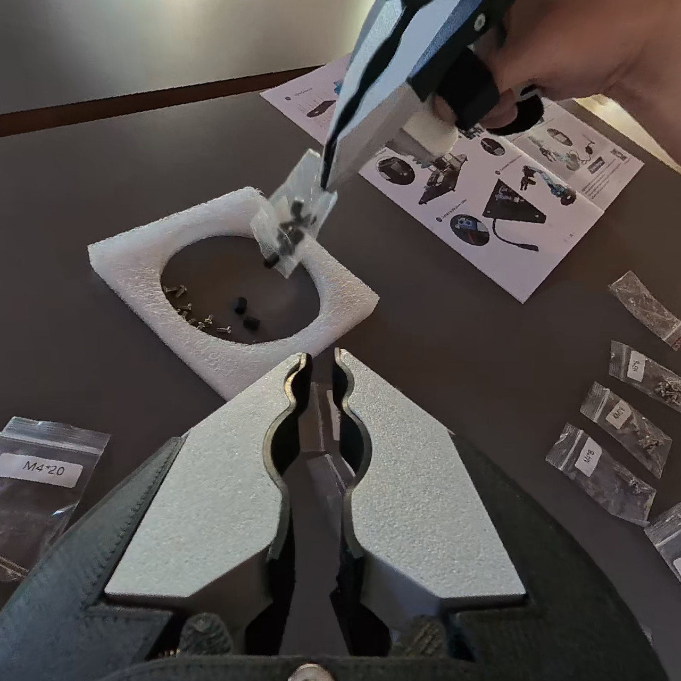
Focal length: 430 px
distance camera pixel <65, 280>
Give it in millimeters. -> Approx. 220 mm.
depth of pixel <171, 130> relative to pixel <422, 148>, how much more
Give it in millimeters. -> Approx. 65 mm.
Estimate, in the real 3D scene, the distance from pixel <171, 130> to pixel <478, 131>. Give it in millimeters. -> Approx. 287 mm.
Distance from camera to pixel <522, 234>: does it exceed 900 mm? (yes/no) -> No.
is pixel <478, 131> more distant from the lens than pixel <85, 326>
(yes/no) -> Yes.
